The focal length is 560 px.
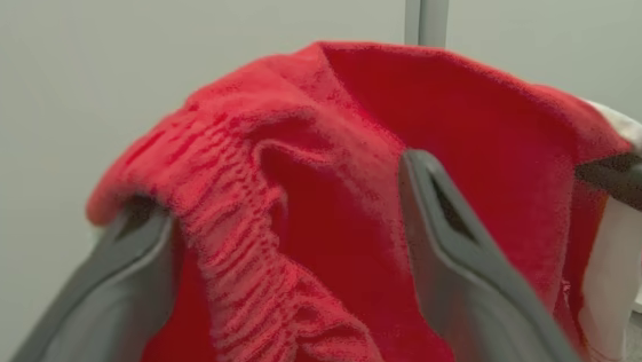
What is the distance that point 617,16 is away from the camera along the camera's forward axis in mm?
1079

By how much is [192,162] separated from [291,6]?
1.885ft

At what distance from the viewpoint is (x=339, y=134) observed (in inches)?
4.94

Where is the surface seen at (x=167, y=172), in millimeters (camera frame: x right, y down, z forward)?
(-25, -1, 91)

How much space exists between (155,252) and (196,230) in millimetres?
11

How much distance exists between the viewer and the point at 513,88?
15.7 centimetres

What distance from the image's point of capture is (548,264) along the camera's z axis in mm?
180

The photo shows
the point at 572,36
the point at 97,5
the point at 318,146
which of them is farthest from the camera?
the point at 572,36

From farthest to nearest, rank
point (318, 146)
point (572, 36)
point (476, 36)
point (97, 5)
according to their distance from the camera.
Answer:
point (572, 36)
point (476, 36)
point (97, 5)
point (318, 146)

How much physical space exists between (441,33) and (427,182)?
750 millimetres

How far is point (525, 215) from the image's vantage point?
175 mm

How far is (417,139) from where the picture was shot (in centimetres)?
15.9

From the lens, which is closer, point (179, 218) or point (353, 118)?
point (179, 218)

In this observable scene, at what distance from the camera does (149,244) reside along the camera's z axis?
0.267 feet

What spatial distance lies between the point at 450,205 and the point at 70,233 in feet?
1.75

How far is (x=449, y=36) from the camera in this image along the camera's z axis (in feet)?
2.66

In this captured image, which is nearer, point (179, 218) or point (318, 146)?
point (179, 218)

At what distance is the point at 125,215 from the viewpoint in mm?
89

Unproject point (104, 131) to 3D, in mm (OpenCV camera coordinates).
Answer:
(-216, -50, 540)

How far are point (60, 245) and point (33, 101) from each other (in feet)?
0.49

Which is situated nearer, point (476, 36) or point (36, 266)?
point (36, 266)

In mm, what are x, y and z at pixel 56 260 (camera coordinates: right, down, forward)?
(-266, 80, 549)

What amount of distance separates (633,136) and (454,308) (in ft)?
0.39
